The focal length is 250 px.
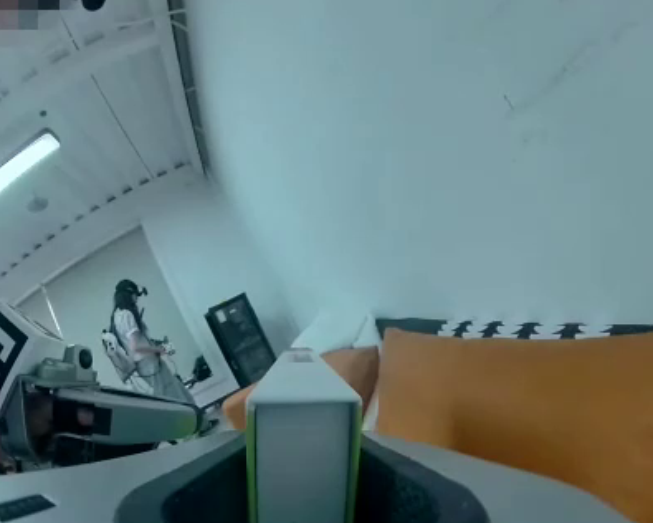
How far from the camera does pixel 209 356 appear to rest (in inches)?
99.82

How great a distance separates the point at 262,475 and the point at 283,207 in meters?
1.254

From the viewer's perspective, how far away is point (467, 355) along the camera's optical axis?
339mm

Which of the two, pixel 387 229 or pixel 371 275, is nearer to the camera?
pixel 387 229

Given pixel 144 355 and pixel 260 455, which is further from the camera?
pixel 144 355

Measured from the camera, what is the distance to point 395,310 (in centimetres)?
68.8

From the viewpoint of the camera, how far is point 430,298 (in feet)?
1.792

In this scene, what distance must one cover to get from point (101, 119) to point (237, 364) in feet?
7.909

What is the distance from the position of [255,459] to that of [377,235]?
24.60 inches

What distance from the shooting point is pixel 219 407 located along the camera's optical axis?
2.415 m

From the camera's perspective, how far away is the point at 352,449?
0.215 ft

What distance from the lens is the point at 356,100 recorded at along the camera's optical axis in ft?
1.716

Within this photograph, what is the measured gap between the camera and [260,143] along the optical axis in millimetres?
1160

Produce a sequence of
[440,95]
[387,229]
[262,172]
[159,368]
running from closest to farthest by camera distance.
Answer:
[440,95], [387,229], [262,172], [159,368]

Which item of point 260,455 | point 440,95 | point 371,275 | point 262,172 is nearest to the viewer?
point 260,455

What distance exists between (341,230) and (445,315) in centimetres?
42.6

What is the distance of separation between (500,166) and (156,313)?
3215mm

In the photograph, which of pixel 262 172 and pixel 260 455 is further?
pixel 262 172

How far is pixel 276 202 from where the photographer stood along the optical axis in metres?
1.312

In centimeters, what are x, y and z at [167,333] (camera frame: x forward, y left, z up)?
(249.3, 186.3, -79.6)

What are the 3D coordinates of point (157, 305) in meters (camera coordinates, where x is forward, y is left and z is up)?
(2.526, 1.987, -0.460)

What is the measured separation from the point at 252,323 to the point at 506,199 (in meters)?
2.100

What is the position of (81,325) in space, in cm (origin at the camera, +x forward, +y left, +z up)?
(221.3, 305.9, -66.9)
